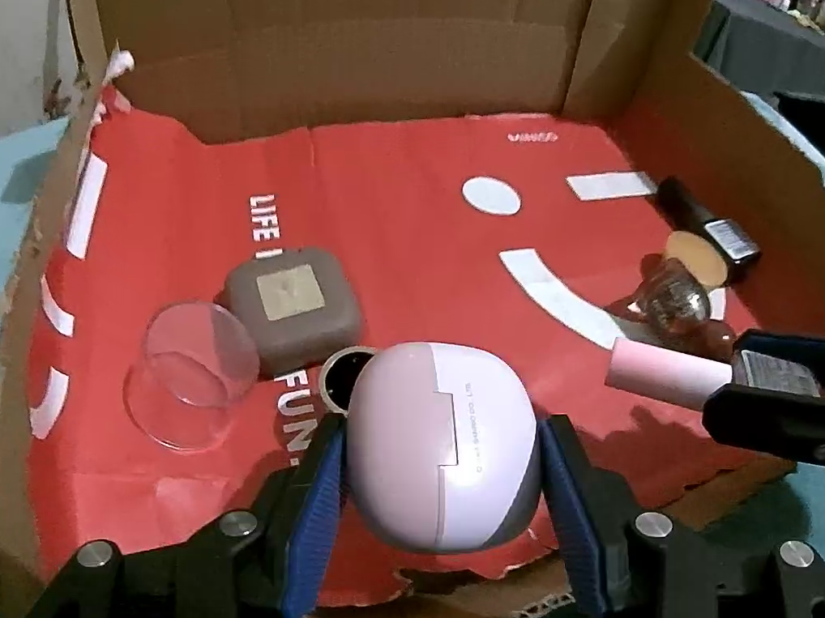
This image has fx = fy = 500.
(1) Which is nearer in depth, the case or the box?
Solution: case
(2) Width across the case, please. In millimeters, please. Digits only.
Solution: 42
